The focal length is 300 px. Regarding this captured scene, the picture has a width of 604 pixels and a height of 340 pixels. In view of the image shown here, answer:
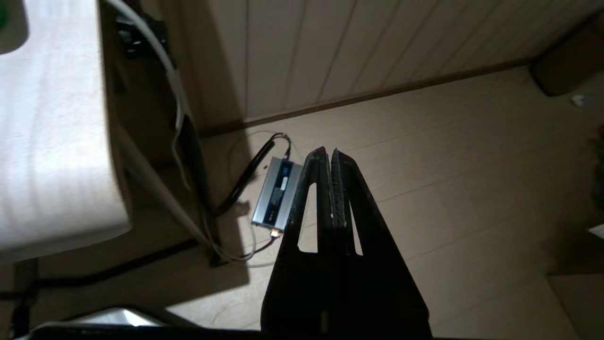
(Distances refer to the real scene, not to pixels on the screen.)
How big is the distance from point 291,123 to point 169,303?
0.617 metres

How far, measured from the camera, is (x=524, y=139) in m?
1.099

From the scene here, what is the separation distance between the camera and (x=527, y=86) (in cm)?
120.3

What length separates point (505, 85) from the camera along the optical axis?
47.08 inches

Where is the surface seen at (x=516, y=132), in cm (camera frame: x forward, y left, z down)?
(110.8, -78.2, -13.2)

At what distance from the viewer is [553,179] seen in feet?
3.435

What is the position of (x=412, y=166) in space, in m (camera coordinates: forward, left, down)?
(1.021, -0.366, -0.010)

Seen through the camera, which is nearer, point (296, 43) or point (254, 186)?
point (296, 43)

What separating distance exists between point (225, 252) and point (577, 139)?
1.311m

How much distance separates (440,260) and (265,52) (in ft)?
2.464

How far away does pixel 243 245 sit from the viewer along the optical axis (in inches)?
32.92

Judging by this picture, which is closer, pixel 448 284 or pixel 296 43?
pixel 296 43

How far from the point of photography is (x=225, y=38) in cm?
56.9

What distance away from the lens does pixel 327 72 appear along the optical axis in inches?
30.81

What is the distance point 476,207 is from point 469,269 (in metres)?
0.202

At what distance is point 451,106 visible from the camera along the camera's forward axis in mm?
1139

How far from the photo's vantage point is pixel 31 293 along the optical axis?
758 millimetres

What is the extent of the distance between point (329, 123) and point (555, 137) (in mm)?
847

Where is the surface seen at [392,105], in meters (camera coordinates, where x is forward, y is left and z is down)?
(1.111, -0.326, -0.231)

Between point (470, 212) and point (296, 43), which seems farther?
point (470, 212)

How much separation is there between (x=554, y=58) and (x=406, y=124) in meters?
0.648
